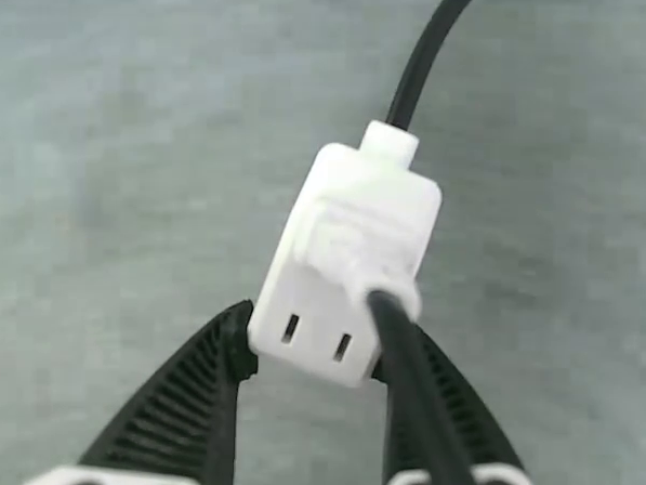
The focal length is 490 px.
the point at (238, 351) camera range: 11.3 centimetres
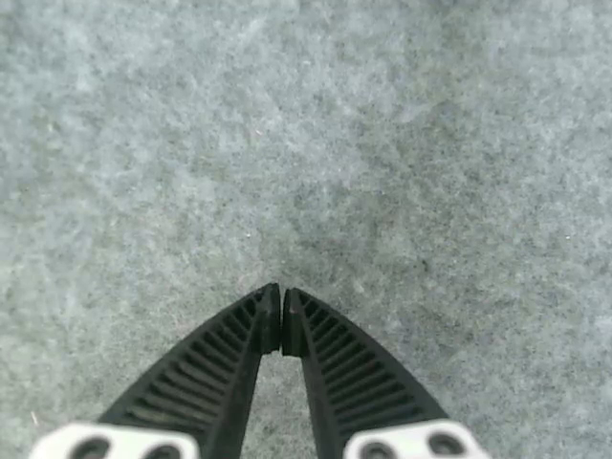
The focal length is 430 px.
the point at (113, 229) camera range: 13.3 centimetres
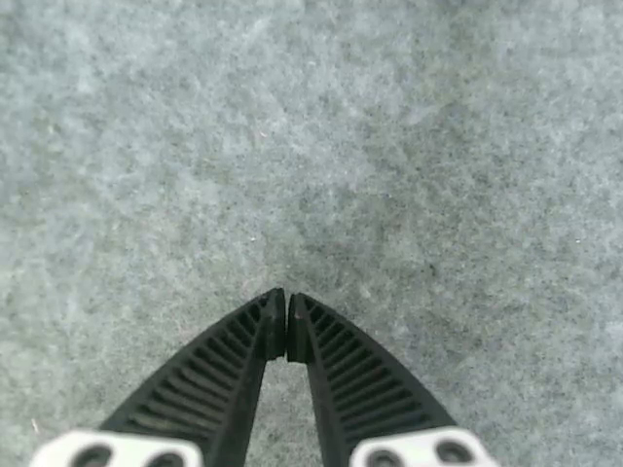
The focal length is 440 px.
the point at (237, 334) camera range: 10.8 centimetres
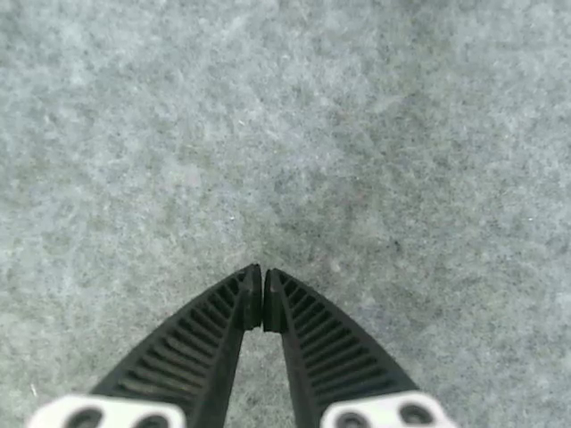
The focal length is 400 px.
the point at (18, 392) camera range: 13.1 centimetres
